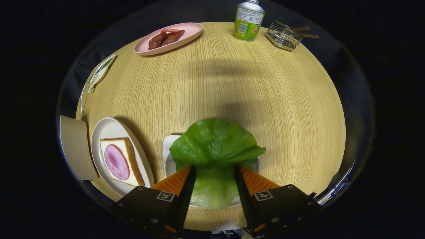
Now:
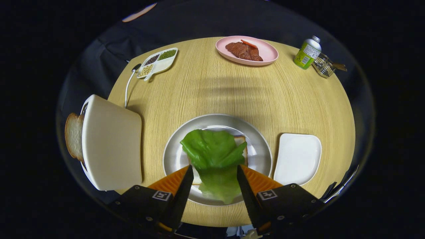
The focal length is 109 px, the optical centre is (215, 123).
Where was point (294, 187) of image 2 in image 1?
on the gripper
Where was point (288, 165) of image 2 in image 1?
hidden
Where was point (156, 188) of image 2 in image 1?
on the gripper
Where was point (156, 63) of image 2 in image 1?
[99, 73]
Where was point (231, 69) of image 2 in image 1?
[139, 64]
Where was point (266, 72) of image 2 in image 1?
[175, 55]
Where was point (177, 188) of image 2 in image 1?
on the gripper
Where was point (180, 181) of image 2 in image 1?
on the gripper
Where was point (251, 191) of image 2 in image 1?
on the gripper
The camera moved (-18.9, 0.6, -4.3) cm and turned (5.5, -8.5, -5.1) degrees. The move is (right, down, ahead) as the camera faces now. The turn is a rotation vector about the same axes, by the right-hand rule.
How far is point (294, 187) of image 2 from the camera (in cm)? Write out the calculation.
Same point in image 1: it moves with the camera, so can't triangulate
Depth by eye ~ 6.1 cm
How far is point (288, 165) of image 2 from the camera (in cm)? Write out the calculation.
Same point in image 1: hidden, so can't triangulate
Depth by eye ~ 18.1 cm
